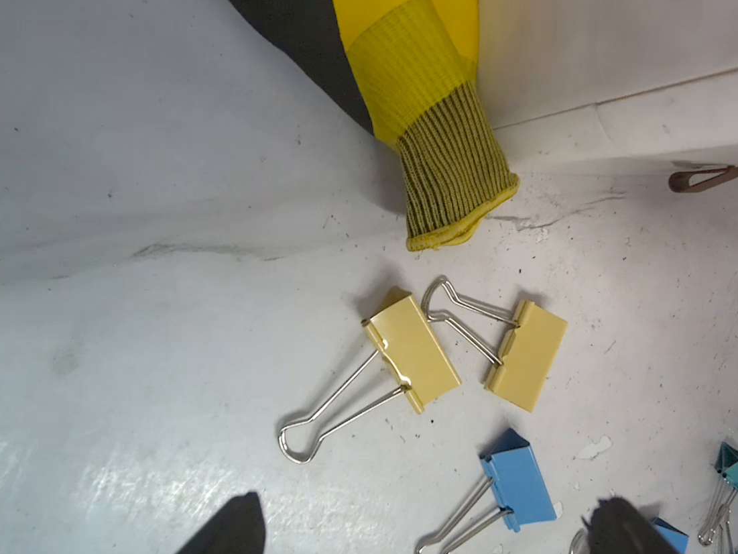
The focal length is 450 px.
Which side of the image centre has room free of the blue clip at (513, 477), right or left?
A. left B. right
A. left

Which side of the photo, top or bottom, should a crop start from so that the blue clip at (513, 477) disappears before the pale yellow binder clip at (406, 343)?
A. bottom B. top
A. bottom

